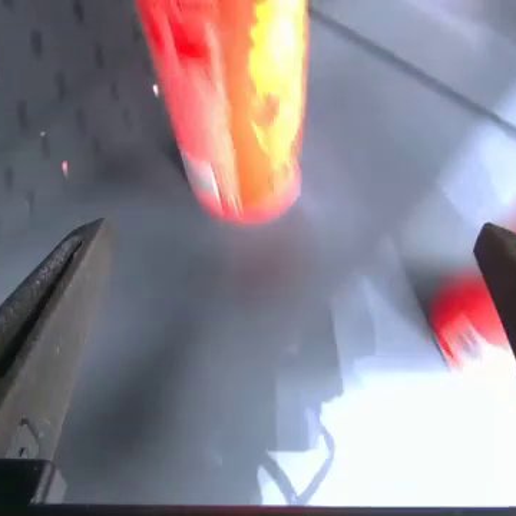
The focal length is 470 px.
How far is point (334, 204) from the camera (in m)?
0.28
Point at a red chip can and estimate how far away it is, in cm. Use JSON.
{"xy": [225, 43], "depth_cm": 17.4}
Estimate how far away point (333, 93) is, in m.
0.32
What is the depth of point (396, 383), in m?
0.24
